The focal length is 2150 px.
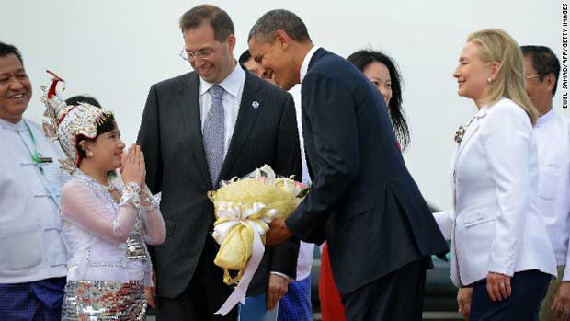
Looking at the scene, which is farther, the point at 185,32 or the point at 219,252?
the point at 185,32

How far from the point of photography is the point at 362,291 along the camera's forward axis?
765 centimetres

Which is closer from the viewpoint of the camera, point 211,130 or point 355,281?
point 355,281

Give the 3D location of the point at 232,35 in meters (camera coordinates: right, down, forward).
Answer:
(-0.24, -0.56, 9.63)

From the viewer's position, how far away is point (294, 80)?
324 inches

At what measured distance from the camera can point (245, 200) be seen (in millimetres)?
7875

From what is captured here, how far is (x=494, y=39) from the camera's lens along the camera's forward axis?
8.52 meters

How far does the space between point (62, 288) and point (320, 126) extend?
213cm

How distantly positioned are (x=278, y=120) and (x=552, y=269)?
1.76 m

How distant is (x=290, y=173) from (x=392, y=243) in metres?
1.95

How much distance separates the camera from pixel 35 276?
9.09 m

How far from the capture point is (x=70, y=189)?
8625 mm

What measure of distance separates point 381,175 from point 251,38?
99 centimetres

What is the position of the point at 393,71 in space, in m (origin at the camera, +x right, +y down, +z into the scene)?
(0.57, -0.47, 11.20)

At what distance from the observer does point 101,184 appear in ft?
29.1

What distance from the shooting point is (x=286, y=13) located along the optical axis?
27.1 ft

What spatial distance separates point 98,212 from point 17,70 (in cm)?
135

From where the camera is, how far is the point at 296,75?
820 centimetres

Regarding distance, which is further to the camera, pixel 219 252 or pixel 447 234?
pixel 447 234

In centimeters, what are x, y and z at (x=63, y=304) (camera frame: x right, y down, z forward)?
(-89, 58, 865)

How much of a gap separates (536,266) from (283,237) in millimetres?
959
